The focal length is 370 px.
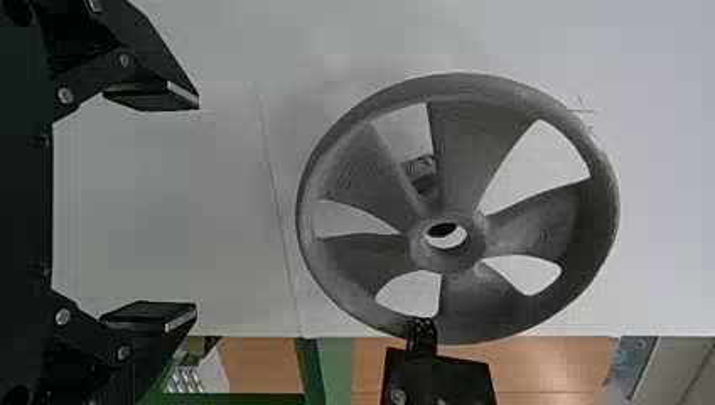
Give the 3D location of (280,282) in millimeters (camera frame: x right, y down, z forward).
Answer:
(-115, 118, 552)

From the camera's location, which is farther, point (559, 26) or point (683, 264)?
point (683, 264)

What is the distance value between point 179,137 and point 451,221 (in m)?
0.343

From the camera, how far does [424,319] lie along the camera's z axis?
0.406 m

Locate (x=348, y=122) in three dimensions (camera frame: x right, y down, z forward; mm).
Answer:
(-6, -64, 282)

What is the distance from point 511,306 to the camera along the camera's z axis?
393mm

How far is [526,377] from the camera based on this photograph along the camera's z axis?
1.287 metres

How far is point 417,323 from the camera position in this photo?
40.2 cm

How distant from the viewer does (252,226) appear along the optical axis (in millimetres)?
507

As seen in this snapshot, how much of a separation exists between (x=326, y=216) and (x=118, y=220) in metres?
0.298

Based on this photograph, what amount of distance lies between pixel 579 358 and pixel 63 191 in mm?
1479

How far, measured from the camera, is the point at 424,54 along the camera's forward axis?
0.389 metres

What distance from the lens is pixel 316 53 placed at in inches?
15.55

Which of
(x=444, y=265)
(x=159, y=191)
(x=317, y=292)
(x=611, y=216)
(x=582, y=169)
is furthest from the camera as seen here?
(x=317, y=292)

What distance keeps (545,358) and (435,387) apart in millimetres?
1207

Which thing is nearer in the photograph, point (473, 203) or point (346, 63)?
point (473, 203)

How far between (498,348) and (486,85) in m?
1.205

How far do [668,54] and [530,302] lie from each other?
29.7 centimetres

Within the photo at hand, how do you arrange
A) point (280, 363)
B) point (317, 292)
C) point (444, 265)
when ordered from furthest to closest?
point (280, 363) > point (317, 292) > point (444, 265)

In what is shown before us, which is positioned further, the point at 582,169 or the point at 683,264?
the point at 683,264

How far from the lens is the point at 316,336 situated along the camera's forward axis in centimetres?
60.4

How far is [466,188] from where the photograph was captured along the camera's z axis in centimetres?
30.7

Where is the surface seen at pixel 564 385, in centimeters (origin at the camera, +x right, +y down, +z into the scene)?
(74.6, 64.9, 129.7)
